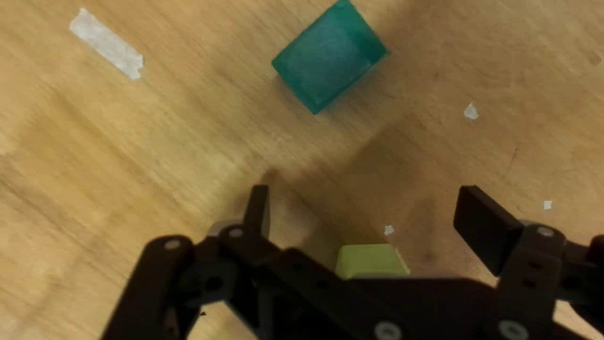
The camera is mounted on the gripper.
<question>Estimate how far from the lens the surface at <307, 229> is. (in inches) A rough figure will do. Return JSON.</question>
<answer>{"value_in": 8}</answer>
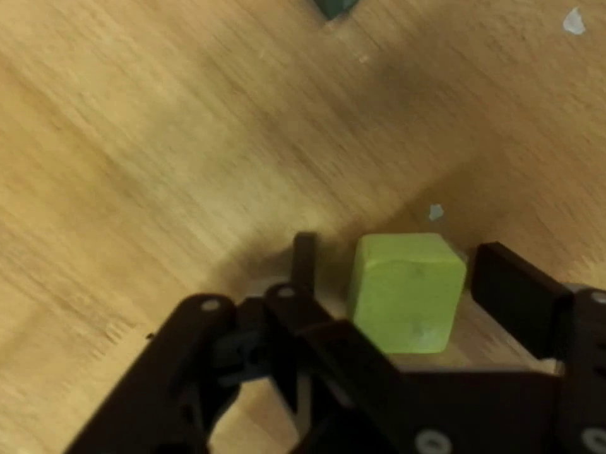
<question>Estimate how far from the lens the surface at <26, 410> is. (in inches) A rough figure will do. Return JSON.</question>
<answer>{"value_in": 8}</answer>
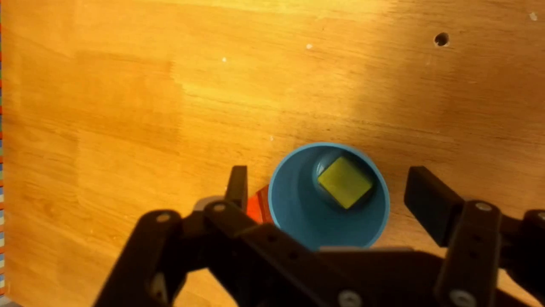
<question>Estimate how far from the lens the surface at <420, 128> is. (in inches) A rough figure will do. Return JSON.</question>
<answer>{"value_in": 10}</answer>
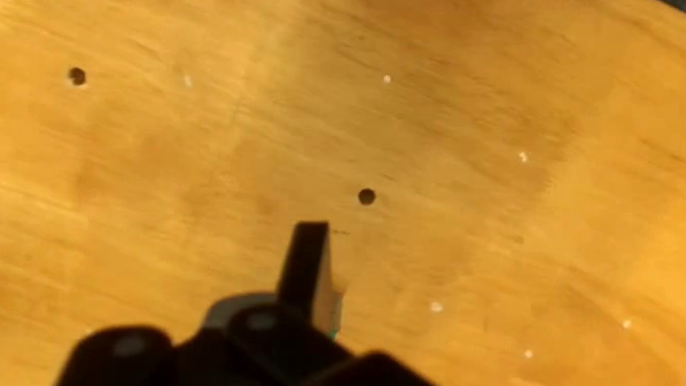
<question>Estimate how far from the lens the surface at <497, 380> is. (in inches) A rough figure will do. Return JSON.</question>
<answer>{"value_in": 16}</answer>
